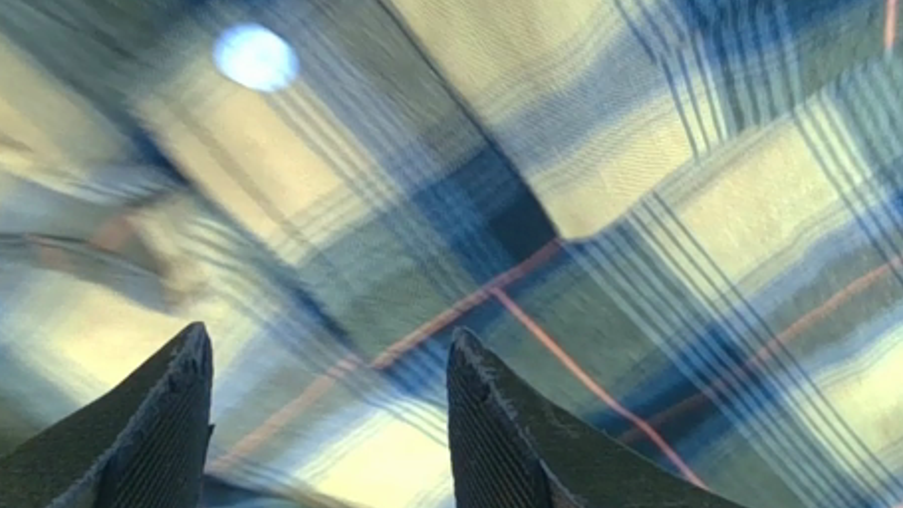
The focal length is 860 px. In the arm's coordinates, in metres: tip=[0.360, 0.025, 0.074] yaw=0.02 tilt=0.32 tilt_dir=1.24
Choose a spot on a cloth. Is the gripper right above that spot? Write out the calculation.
Cloth: at (679, 30)
Spot straight below the gripper: (297, 156)
Error right in the image ≈ 0.092 m
Error up in the image ≈ 0.029 m
Image right, in the arm's axes = (cos(yaw), sin(yaw)) = (cos(0.02), sin(0.02)) = (1.000, 0.020)
Image up, in the arm's axes = (-sin(yaw), cos(yaw)) = (-0.020, 1.000)
Move = error right * image right + error up * image up = 0.092 * (1.000, 0.020) + 0.029 * (-0.020, 1.000) = (0.091, 0.031) m
Goal = tip + move = (0.360, 0.025) + (0.091, 0.031) = (0.451, 0.056) m
Distance to move = sqrt(0.091^2 + 0.031^2) = 0.096 m
Lined up (within 0.02 m)? 0.096 >= 0.02, so no
